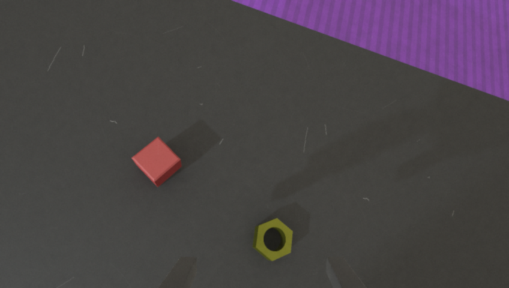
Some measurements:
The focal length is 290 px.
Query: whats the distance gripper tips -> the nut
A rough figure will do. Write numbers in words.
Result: Six centimetres
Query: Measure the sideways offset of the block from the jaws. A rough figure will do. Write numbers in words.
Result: Left by seven centimetres
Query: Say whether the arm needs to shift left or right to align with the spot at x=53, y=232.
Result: Left
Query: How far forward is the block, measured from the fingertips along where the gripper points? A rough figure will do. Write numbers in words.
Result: Four centimetres
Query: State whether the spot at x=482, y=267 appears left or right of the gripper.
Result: Right
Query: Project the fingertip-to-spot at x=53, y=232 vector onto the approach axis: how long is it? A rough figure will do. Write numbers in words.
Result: Three centimetres
